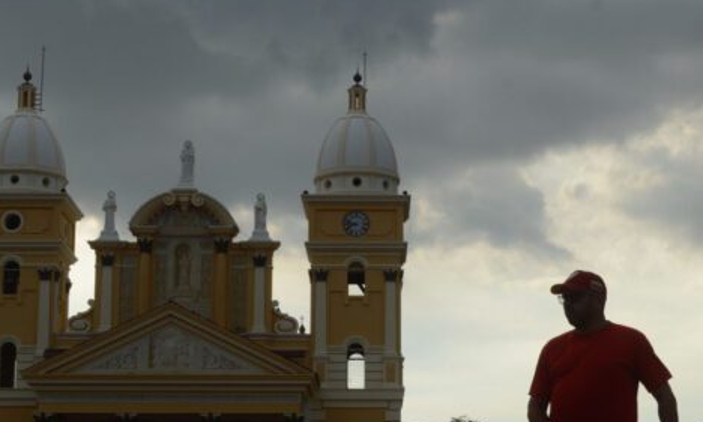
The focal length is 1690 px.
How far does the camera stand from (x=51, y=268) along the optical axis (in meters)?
55.0

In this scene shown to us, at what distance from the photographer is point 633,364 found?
6.82 m

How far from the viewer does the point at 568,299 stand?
683 centimetres

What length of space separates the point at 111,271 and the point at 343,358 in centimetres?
822

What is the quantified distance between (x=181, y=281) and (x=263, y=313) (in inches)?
125

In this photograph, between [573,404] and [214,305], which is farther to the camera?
[214,305]

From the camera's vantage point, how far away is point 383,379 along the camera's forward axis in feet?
175

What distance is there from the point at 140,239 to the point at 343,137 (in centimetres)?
750

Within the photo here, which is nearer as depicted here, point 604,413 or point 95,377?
point 604,413

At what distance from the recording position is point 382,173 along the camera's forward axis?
183 ft

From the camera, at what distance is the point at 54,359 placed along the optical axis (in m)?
50.7

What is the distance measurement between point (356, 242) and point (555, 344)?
4741 cm

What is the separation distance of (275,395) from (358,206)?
7670 millimetres

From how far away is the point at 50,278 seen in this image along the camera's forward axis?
54.9 meters

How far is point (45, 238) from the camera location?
180 ft

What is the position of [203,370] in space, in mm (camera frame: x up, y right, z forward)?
(-4748, -4412, 50412)

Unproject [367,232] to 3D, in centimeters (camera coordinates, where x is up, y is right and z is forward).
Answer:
(-68, 51, 5481)

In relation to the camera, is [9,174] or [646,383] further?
[9,174]

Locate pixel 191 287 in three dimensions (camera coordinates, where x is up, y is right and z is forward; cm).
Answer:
(-251, -523, 5540)

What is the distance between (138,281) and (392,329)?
845cm

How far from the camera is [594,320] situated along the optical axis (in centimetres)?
688
